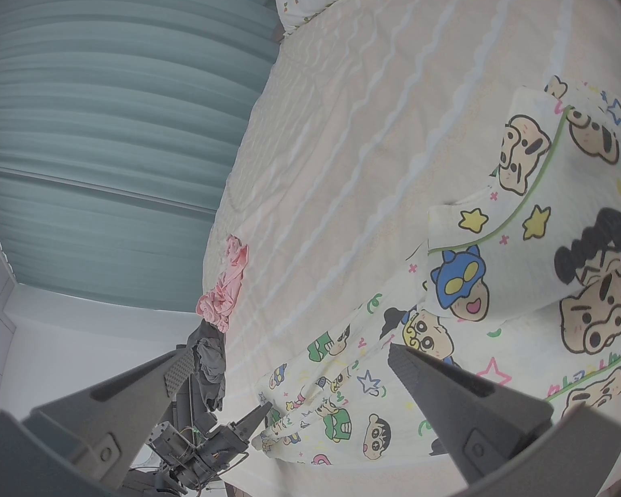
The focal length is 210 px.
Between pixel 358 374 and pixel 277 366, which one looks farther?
pixel 277 366

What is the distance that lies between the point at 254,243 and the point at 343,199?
1.127 ft

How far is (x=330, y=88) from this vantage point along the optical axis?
13.73 inches

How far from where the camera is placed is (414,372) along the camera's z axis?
7.3 centimetres

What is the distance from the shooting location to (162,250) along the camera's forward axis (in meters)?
1.644

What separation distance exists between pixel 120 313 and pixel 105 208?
4.774ft

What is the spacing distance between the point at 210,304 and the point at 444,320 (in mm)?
694

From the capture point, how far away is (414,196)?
0.654ft

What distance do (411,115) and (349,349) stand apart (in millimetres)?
267

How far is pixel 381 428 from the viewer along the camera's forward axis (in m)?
0.160

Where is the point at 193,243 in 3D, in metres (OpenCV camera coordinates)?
(-1.061, -0.043, 1.726)

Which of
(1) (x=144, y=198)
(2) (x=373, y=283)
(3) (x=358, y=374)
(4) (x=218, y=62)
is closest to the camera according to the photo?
(3) (x=358, y=374)

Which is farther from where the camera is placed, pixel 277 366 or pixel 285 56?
pixel 285 56

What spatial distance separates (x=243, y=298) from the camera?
1.914 feet

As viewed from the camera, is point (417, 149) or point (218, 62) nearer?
point (417, 149)

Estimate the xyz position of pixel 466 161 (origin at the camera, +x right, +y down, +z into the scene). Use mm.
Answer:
(141, -75, 156)

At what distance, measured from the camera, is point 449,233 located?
0.483ft

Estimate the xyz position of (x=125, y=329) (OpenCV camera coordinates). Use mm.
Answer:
(-2132, 968, 1774)

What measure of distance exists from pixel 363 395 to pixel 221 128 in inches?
59.92

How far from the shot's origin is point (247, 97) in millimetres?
1116

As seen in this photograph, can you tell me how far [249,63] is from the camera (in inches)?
38.48

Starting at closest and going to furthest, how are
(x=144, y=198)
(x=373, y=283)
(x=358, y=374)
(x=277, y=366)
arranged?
(x=358, y=374)
(x=373, y=283)
(x=277, y=366)
(x=144, y=198)

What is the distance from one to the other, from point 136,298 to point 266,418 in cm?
253.0
